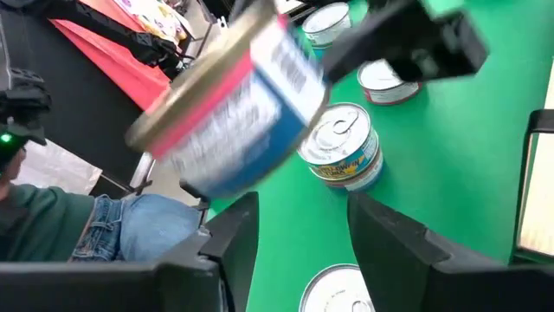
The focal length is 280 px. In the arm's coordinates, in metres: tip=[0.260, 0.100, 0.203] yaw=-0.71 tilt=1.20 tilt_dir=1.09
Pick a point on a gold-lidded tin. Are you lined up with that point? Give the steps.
Gold-lidded tin: at (235, 115)
Going straight down, the gripper lands: below the picture
Gap right in the picture: about -0.010 m
Gap up in the picture: about 0.023 m
Picture right, in the arm's axes = (cos(yaw), sin(yaw)) = (cos(-0.71), sin(-0.71)) = (0.758, -0.652)
Picture up, in the arm's axes = (-sin(yaw), cos(yaw)) = (0.652, 0.758)
Move = gap right * picture right + gap up * picture up = -0.010 * (0.758, -0.652) + 0.023 * (0.652, 0.758) = (0.007, 0.024) m
Target = tip + move = (0.260, 0.100) + (0.007, 0.024) = (0.267, 0.124) m
Distance to move = sqrt(0.007^2 + 0.024^2) = 0.025 m
Lined up (within 0.02 m)? 0.025 >= 0.02, so no
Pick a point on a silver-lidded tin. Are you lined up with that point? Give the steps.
Silver-lidded tin: at (338, 150)
Going straight down, the gripper lands: below the picture
Gap right in the picture: about -0.011 m
Gap up in the picture: about 0.143 m
Picture right, in the arm's axes = (cos(yaw), sin(yaw)) = (cos(-0.71), sin(-0.71)) = (0.758, -0.652)
Picture up, in the arm's axes = (-sin(yaw), cos(yaw)) = (0.652, 0.758)
Move = gap right * picture right + gap up * picture up = -0.011 * (0.758, -0.652) + 0.143 * (0.652, 0.758) = (0.085, 0.116) m
Target = tip + move = (0.260, 0.100) + (0.085, 0.116) = (0.345, 0.216) m
Distance to move = sqrt(0.085^2 + 0.116^2) = 0.144 m
Lined up (within 0.02 m)? 0.144 >= 0.02, so no
